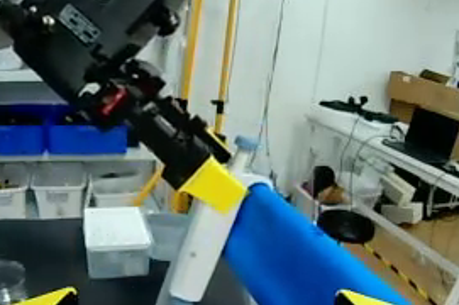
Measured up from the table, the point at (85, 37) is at 0.370 meters.
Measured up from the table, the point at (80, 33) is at 0.372 meters.
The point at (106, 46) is 0.365 meters above the table.
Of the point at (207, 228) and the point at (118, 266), the point at (207, 228) is higher.
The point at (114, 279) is 0.000 meters above the table.
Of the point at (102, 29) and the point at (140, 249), the point at (140, 249) is lower.
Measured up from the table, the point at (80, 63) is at 0.354 meters.
